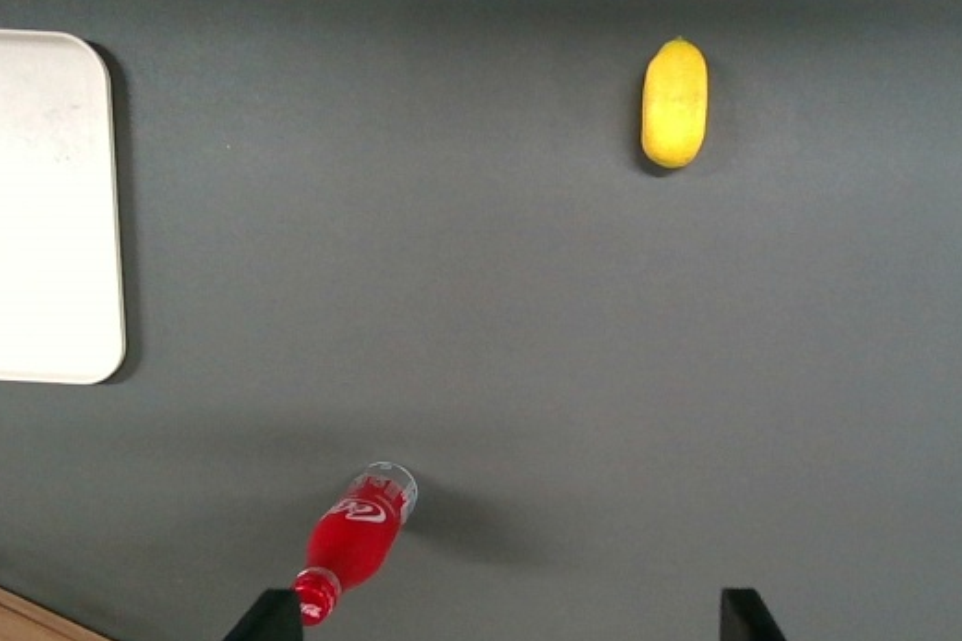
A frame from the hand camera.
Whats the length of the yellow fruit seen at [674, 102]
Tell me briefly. It's 92 mm long.
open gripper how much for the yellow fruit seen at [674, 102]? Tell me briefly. About 47 mm.
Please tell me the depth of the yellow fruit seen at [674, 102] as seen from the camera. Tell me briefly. 498 mm, roughly.
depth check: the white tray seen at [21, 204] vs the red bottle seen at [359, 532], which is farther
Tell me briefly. The farther one is the white tray.
